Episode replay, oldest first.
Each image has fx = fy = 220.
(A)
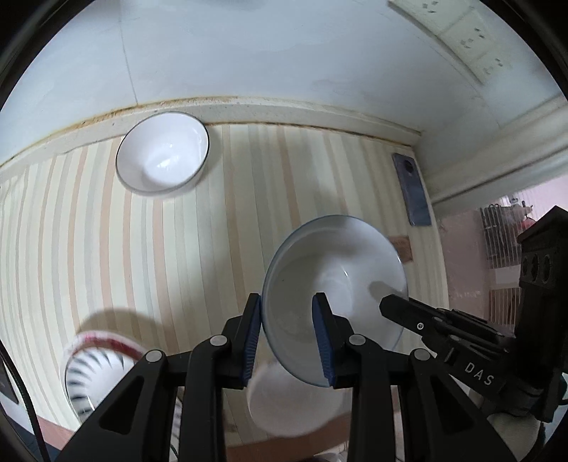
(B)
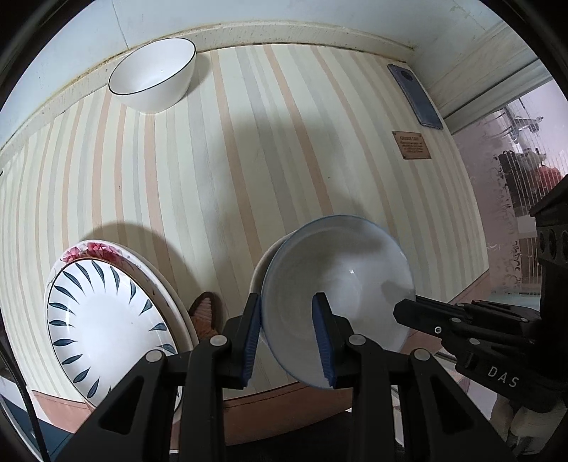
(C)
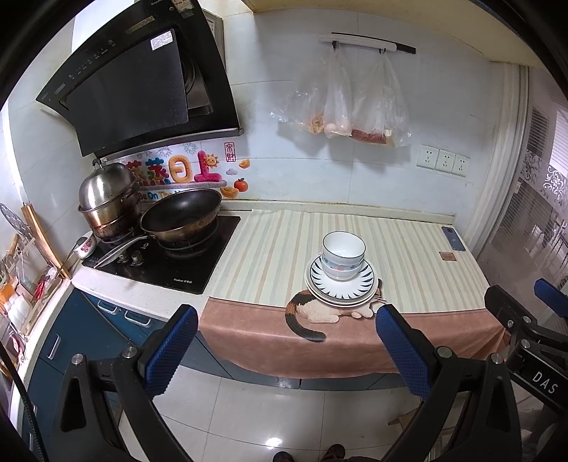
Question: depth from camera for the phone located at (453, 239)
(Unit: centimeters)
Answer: Roughly 71.2 centimeters.

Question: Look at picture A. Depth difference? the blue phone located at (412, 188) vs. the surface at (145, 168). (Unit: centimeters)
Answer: Just about 14.1 centimeters.

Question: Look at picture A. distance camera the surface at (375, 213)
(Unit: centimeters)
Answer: About 33.6 centimeters.

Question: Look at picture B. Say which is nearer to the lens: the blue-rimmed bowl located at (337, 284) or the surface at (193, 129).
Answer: Pretty sure it's the blue-rimmed bowl located at (337, 284).

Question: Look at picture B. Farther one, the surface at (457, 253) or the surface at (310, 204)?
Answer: I think the surface at (457, 253).

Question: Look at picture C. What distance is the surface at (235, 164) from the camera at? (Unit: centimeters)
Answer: The surface at (235, 164) sits about 79.4 centimeters away.

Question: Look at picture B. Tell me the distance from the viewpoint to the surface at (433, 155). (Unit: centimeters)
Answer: I'd estimate 27.7 centimeters.

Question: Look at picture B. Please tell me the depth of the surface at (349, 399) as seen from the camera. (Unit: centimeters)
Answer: Approximately 21.2 centimeters.

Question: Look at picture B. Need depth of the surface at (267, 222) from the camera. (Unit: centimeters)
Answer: I'd say 21.4 centimeters.

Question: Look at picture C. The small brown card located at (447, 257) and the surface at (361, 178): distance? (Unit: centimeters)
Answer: Looks like 45.1 centimeters.

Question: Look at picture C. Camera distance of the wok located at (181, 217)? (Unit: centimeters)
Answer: Roughly 74.7 centimeters from the viewpoint.

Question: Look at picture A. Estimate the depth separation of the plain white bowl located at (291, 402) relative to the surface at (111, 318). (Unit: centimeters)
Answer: I'd say 4.7 centimeters.

